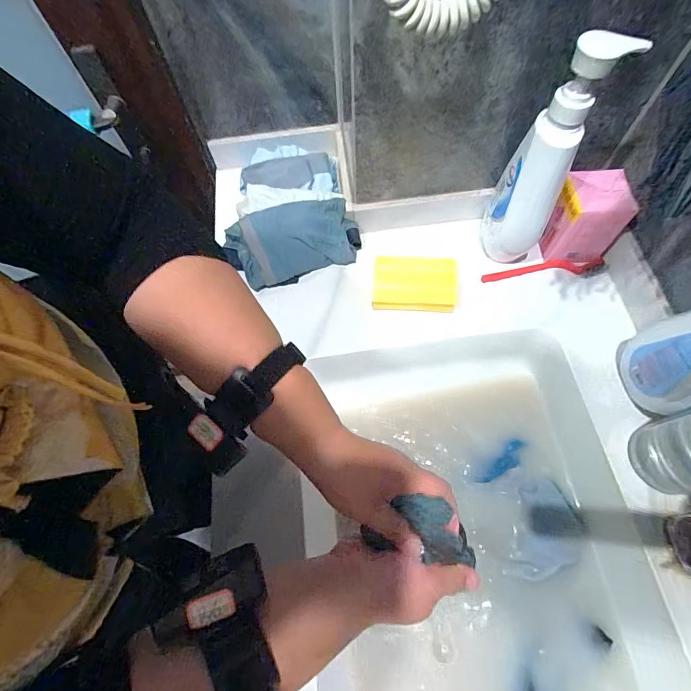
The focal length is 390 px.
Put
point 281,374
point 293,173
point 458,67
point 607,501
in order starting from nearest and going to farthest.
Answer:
point 281,374
point 458,67
point 607,501
point 293,173

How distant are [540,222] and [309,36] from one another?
37.5cm

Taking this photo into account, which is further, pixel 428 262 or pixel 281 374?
pixel 428 262

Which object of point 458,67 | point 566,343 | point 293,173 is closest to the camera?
point 458,67

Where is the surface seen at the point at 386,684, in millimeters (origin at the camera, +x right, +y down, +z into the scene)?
(43, 359, 417)

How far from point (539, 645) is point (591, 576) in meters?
0.093

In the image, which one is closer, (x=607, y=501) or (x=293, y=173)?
(x=607, y=501)

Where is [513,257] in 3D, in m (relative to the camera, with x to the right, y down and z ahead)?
(0.228, -0.120, 0.536)

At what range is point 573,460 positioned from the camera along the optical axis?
0.476 m

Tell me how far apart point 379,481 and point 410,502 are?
2.9 centimetres

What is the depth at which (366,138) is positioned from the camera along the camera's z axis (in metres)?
0.447

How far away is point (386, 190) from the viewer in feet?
1.710

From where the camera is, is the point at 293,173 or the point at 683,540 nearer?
the point at 683,540

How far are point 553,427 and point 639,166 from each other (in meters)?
0.339

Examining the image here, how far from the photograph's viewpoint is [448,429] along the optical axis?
20.67 inches

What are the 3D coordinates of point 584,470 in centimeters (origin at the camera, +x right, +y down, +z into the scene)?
(28.3, 14.8, 46.7)

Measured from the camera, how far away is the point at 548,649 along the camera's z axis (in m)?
0.420

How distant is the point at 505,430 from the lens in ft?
1.680

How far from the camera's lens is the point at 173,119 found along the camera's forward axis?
548 millimetres

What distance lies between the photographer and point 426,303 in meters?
0.505

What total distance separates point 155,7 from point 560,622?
81.7 centimetres

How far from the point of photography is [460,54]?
0.379m

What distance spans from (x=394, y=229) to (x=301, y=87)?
23.7cm
